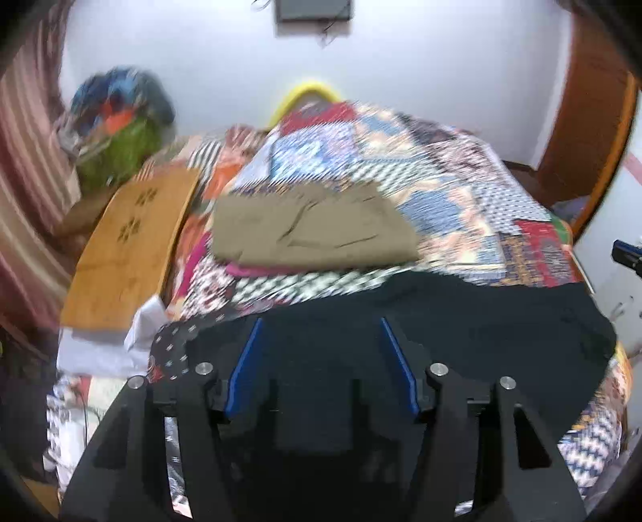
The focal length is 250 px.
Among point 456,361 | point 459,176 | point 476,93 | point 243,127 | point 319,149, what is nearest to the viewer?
point 456,361

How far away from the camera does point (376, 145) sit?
56.1cm

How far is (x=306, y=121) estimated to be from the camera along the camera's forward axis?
25.12 inches

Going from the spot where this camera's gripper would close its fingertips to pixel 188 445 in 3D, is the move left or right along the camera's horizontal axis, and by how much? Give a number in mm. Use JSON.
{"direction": "left", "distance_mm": 34}

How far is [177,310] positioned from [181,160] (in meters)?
0.673

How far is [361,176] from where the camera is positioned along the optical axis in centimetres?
51.8

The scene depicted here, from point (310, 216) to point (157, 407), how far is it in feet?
1.135

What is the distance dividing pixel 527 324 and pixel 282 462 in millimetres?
293

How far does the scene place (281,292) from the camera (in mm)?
313

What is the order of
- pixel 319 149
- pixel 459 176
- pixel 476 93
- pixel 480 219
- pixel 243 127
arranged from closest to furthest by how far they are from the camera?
pixel 480 219 → pixel 459 176 → pixel 319 149 → pixel 243 127 → pixel 476 93

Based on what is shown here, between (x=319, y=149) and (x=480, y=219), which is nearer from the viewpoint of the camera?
(x=480, y=219)

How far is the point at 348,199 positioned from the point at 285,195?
0.112 m

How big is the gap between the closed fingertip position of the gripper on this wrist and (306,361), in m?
0.081

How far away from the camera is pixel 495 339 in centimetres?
19.8

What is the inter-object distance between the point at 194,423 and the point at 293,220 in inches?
13.32

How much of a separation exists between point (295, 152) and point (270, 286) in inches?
14.92

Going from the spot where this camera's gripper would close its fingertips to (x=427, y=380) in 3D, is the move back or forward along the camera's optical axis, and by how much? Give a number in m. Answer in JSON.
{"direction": "back", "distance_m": 0.059}

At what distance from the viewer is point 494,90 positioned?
1.135 meters

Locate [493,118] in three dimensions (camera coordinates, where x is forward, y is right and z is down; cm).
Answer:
(132.8, 131.8, -108.6)

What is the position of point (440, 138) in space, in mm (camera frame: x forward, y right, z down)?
(580, 333, -343)

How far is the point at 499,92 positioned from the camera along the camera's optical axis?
1.141 m

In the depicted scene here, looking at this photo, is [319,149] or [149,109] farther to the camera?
[149,109]

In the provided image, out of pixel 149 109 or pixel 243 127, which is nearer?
pixel 243 127

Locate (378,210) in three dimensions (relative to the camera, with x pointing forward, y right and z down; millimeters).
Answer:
(380, 88, -78)

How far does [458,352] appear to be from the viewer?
0.630ft

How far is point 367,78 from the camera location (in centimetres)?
116.5

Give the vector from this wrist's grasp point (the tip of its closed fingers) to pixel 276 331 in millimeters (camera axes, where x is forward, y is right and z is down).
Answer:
(82, -41, 30)
